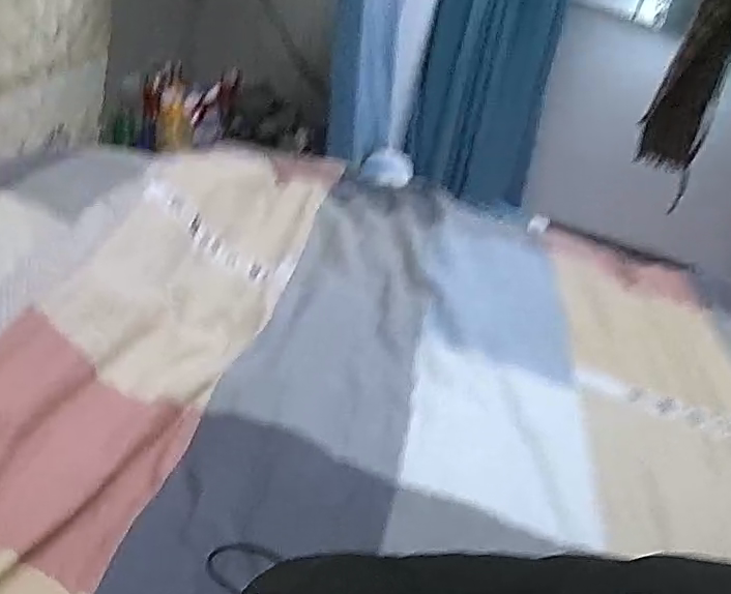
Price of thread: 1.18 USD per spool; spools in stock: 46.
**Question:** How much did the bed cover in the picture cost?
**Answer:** The photo cannot tell.

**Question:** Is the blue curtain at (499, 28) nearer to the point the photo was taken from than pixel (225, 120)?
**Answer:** no

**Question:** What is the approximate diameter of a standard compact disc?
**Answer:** A standard compact disc is about 12 centimetres in diameter.

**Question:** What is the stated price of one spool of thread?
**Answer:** The stated price is 1.18 USD per spool.

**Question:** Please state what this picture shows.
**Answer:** The picture shows a slightly blurry indoor view of a bed covered with a multicoloured patchwork-style cover, with blue curtains and a cluster of small colourful items behind it.

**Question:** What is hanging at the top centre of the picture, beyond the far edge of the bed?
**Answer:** It is a blue curtain.

